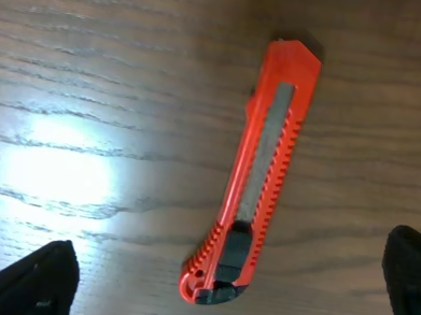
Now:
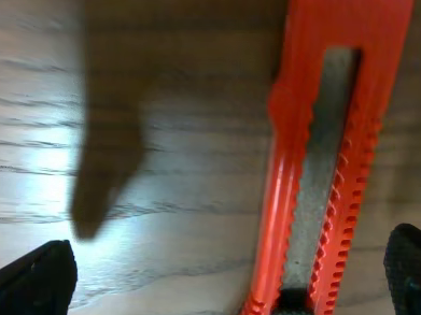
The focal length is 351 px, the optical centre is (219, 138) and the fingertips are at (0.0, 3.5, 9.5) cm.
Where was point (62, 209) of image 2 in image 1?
[114, 148]
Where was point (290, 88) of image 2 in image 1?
[258, 99]
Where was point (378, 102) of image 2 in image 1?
[300, 113]
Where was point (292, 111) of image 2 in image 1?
[257, 110]
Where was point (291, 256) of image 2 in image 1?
[244, 199]
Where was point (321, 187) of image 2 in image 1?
[266, 156]
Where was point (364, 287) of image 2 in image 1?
[285, 233]
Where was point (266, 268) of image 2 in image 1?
[228, 203]
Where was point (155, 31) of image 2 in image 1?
[197, 59]
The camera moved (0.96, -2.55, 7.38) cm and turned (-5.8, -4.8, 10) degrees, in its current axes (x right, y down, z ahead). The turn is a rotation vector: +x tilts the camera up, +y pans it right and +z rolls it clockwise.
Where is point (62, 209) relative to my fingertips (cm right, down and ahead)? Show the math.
Match in image 1: (114, 148)
Lens distortion: small
Corrected for the turn = (114, 148) rotated by (5.8, 4.8, -10) degrees = (145, 128)
Parallax in x = 145 - 62 = 83 px
Pixels from centre = 145 - 219 = -74 px
Depth = (focal length · move right - pixels from centre · move ahead) / parallax = (351 · 0.96 - (-74) · 7.38) / 83 = (336.96 - (-546.12)) / 83 = 883.08 / 83 = 10.6 cm
Right of the camera = (x - centre x) · depth / focal length = (62 - 219) · 10.6 / 351 = -4.7 cm
Down from the camera = (y - centre y) · depth / focal length = (209 - 138) · 10.6 / 351 = 2.1 cm
Offset = (right, down, depth) - fingertips = (-4.7, 2.1, 10.6) - (0.0, 3.5, 9.5) = (-4.7, -1.4, 1.1) cm
Between the fingers? no
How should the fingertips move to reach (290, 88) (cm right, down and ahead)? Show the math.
Match in image 1: (258, 99)
Lens distortion: small
Corrected for the turn = (258, 99) rotated by (5.8, 4.8, -10) degrees = (278, 53)
Parallax in y = 53 - 88 = -35 px
Pixels from centre = 53 - 138 = -85 px
Depth = (focal length · move down - pixels from centre · move ahead) / parallax = (351 · (-2.55) - (-85) · 7.38) / (-35) = (-895.05 - (-627.3)) / (-35) = -267.75 / (-35) = 7.7 cm
Right of the camera = (x - centre x) · depth / focal length = (290 - 219) · 7.7 / 351 = 1.6 cm
Down from the camera = (y - centre y) · depth / focal length = (88 - 138) · 7.7 / 351 = -1.1 cm
Offset = (right, down, depth) - fingertips = (1.6, -1.1, 7.7) - (0.0, 3.5, 9.5) = (1.6, -4.6, -1.8) cm
Between the fingers? no
